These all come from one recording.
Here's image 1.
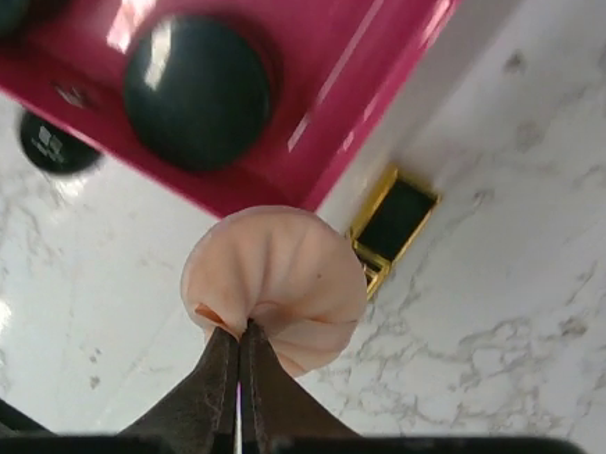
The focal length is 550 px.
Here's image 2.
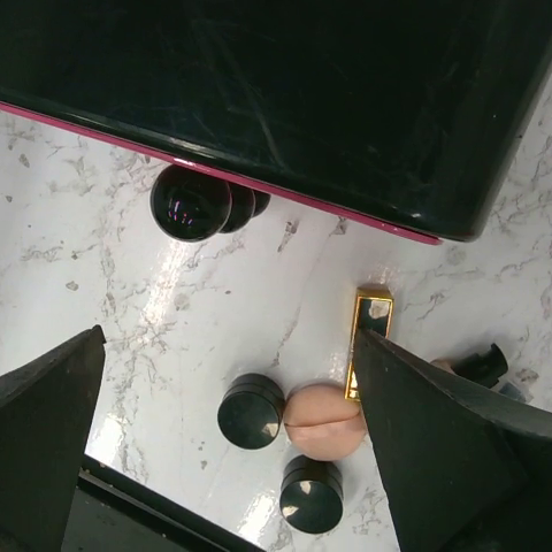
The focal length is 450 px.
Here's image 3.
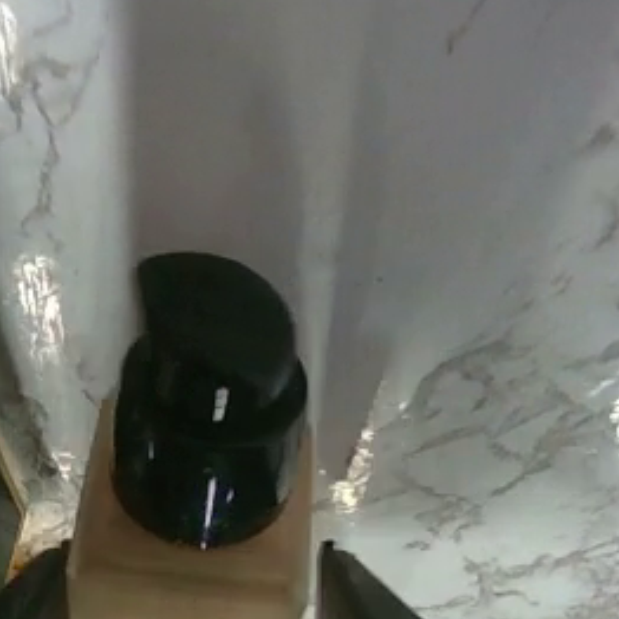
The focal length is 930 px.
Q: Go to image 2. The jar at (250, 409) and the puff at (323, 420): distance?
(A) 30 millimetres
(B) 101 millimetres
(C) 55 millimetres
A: C
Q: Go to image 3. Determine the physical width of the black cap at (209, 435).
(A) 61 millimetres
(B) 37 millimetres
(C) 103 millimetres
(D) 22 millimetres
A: D
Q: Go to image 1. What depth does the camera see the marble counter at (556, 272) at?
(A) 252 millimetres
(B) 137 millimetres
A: A
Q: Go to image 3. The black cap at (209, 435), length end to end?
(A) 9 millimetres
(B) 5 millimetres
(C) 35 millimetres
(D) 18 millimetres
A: C
